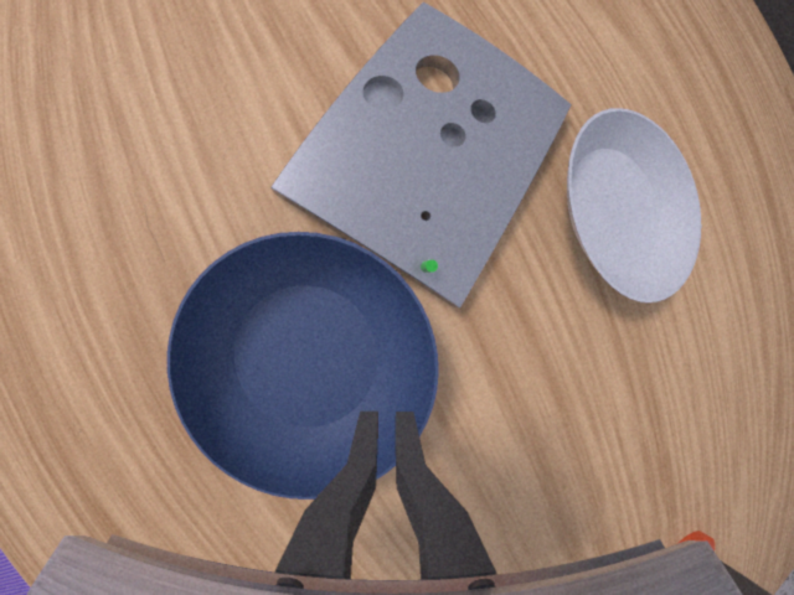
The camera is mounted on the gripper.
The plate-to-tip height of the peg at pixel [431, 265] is 10 mm.
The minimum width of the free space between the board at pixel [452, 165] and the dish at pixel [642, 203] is 13 mm.
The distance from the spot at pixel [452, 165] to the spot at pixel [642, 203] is 150 mm.
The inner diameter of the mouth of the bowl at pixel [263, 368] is 117 mm.
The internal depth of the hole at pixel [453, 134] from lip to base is 9 mm.
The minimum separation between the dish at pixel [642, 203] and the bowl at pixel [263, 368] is 99 mm.
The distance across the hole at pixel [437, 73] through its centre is 26 mm.
